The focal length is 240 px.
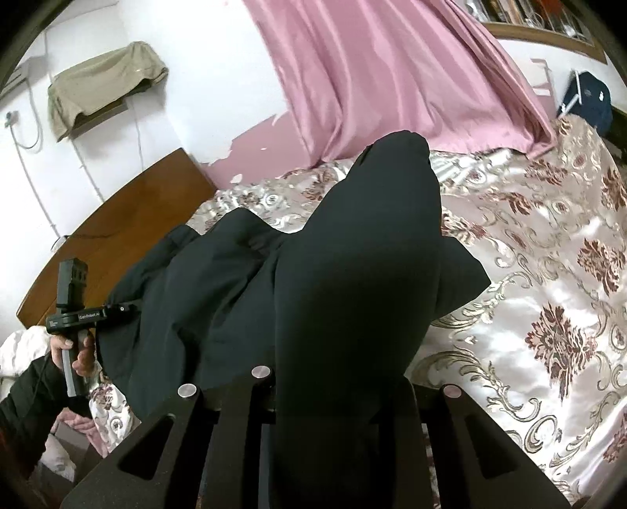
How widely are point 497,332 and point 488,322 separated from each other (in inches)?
0.69

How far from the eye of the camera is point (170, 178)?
1.157 meters

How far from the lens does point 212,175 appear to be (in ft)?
4.116

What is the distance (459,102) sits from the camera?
55.9 centimetres

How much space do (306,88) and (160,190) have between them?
3.108 feet

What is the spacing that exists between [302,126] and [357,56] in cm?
35.3

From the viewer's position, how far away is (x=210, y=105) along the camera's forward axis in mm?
951

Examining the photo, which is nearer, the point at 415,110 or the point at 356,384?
the point at 356,384

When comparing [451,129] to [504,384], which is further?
[451,129]

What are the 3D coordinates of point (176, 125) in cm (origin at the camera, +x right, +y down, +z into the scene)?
(-81.1, -80.7, 107.8)

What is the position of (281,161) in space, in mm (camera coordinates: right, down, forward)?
(-154, -471, 1050)

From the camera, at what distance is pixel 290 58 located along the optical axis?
0.654 meters

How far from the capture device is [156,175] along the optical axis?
1.087m

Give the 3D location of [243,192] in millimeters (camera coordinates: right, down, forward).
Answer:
(-305, -303, 990)

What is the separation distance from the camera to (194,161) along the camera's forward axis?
1.250m

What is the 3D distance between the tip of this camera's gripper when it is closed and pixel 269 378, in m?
0.055

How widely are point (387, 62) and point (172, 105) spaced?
1.157 m

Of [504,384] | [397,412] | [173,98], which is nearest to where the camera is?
[397,412]

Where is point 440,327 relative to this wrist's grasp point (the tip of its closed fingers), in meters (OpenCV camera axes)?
(0.138, 0.035, 0.106)

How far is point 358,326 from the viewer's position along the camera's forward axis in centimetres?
7.7

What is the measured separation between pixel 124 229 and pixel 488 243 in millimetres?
1374

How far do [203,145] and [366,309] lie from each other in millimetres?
1403

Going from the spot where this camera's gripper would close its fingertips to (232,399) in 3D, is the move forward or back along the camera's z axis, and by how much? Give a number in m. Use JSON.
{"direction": "back", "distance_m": 0.065}

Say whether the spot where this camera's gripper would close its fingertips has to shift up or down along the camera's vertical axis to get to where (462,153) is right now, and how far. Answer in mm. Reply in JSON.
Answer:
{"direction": "up", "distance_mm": 383}

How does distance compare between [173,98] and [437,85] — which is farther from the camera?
[173,98]

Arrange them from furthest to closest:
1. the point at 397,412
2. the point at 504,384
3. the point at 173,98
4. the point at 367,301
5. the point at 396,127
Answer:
1. the point at 173,98
2. the point at 396,127
3. the point at 504,384
4. the point at 367,301
5. the point at 397,412

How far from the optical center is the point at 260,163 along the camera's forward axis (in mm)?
1119
